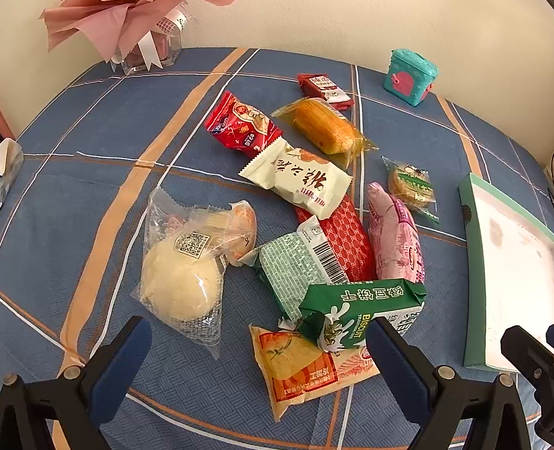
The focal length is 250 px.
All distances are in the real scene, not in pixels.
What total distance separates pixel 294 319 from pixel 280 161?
13.9 cm

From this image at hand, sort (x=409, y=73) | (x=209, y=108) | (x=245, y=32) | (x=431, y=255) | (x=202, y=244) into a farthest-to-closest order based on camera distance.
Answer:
(x=245, y=32), (x=409, y=73), (x=209, y=108), (x=431, y=255), (x=202, y=244)

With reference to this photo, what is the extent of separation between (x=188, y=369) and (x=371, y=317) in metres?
0.130

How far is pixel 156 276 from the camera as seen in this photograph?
0.134 meters

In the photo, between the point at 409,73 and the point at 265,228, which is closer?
the point at 265,228

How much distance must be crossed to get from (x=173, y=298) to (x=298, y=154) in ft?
0.547

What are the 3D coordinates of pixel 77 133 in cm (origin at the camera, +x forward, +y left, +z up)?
(28.5, 30.2, 15.2)

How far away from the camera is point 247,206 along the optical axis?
0.642 feet

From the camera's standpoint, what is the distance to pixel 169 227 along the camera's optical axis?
148 millimetres

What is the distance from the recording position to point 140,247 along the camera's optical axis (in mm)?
200

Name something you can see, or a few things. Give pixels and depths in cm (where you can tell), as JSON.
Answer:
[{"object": "pale bun", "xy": [180, 276], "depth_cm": 13.1}, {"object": "green biscuit pack", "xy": [362, 305], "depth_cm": 12.4}, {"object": "white pack", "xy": [296, 177], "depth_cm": 21.6}, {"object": "corn pack", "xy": [324, 129], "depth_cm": 25.5}, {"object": "orange pack", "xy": [304, 367], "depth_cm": 13.7}, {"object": "glass vase", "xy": [162, 49]}]

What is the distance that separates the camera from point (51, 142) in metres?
0.277

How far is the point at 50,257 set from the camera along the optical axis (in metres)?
0.183

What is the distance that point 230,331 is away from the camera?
0.173 metres

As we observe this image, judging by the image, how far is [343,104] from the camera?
316mm

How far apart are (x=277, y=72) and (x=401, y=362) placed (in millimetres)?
434

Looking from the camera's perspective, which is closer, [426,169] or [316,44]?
[426,169]

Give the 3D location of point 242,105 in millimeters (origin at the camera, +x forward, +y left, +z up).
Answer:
(231, 32, 120)
